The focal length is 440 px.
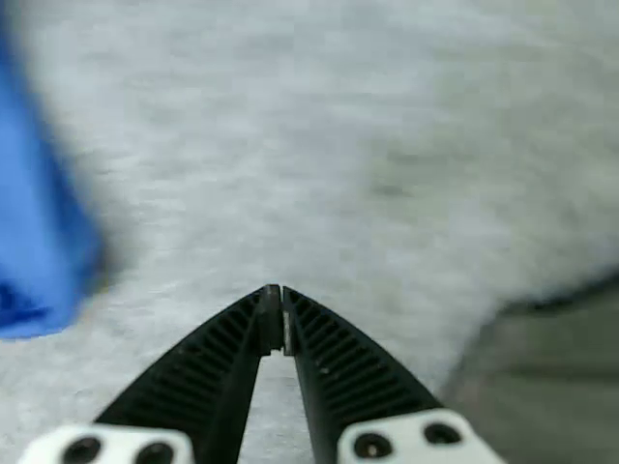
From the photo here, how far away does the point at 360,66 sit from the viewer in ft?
0.47

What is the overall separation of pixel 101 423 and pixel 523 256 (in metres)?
0.17

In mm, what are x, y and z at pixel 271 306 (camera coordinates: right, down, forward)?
(-7, 22, 121)

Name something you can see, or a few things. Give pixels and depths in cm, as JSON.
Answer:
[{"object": "blue cloth", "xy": [40, 242], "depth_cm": 15.7}]

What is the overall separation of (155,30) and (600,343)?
0.22 m

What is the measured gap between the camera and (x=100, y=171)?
0.16 metres

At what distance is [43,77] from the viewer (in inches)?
5.60

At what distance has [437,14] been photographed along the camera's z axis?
13.6 centimetres

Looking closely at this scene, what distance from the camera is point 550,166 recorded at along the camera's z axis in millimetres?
163

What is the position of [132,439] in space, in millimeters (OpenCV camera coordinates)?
(-27, 35, 73)

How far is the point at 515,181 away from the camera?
0.17 meters

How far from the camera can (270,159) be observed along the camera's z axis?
0.16 metres

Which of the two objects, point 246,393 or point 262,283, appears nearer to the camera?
point 246,393

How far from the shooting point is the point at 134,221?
0.17m

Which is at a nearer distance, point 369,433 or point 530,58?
point 369,433

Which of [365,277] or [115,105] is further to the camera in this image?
[365,277]

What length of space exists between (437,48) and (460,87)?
0.051 ft

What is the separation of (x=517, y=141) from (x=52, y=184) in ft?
0.55
